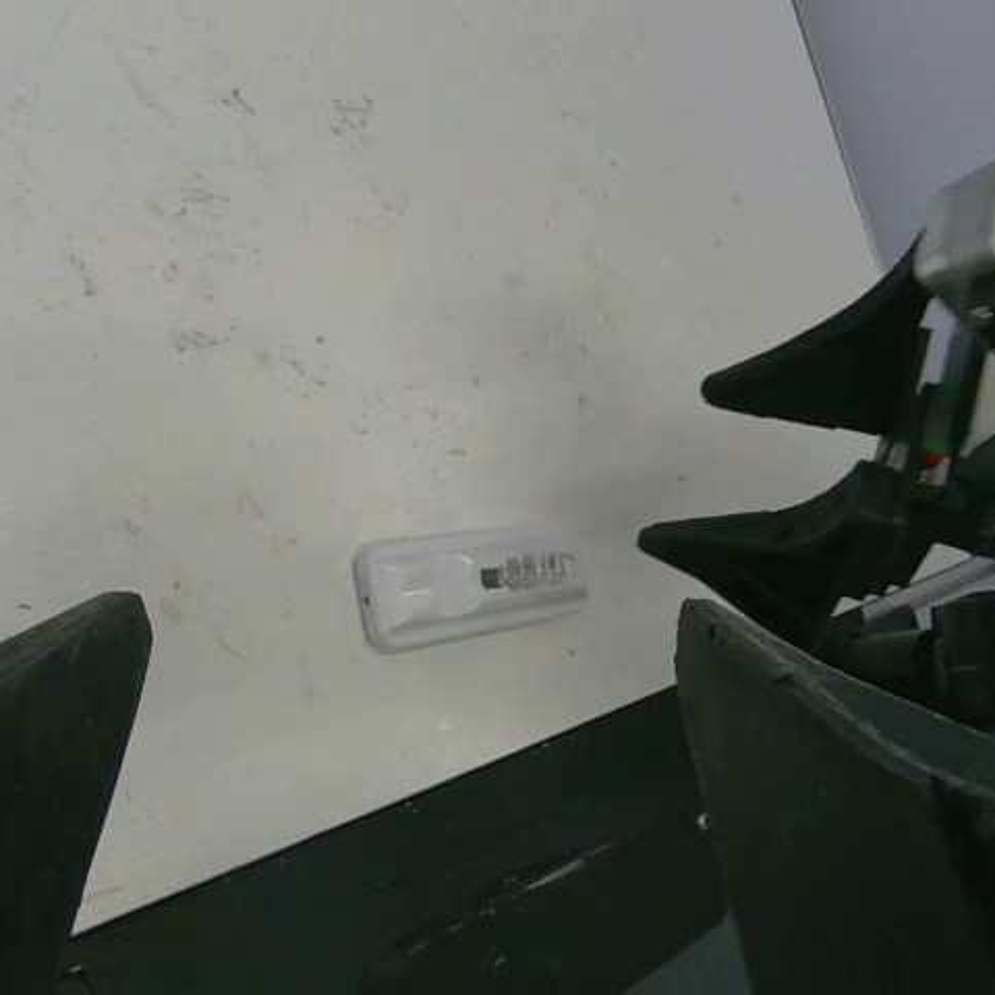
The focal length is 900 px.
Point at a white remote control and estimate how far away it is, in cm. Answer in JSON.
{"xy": [475, 589], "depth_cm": 43.6}
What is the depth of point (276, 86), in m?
0.462
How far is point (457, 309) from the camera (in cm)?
49.6
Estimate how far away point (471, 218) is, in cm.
51.7
